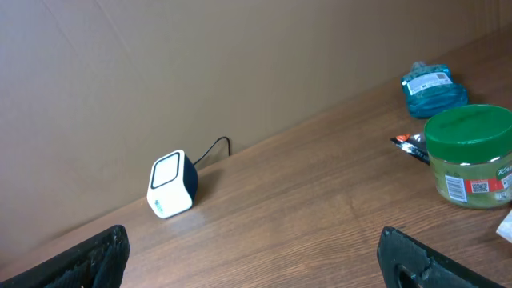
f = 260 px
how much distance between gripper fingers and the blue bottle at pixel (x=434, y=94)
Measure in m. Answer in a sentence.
Measured from the fingertips, the blue bottle at pixel (x=434, y=94) is 0.434 m away.
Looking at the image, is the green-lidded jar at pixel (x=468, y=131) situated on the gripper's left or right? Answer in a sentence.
To reach the green-lidded jar at pixel (x=468, y=131), the hand has to go right.
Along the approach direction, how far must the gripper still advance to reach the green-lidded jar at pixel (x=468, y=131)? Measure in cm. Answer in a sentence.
To be level with the green-lidded jar at pixel (x=468, y=131), the gripper must still advance 14.7 cm.
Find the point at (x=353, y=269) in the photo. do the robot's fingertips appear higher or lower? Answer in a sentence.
The robot's fingertips are higher in the photo.
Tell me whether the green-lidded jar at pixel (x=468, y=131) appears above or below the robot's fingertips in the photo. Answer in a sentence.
The green-lidded jar at pixel (x=468, y=131) appears above the robot's fingertips in the photo.
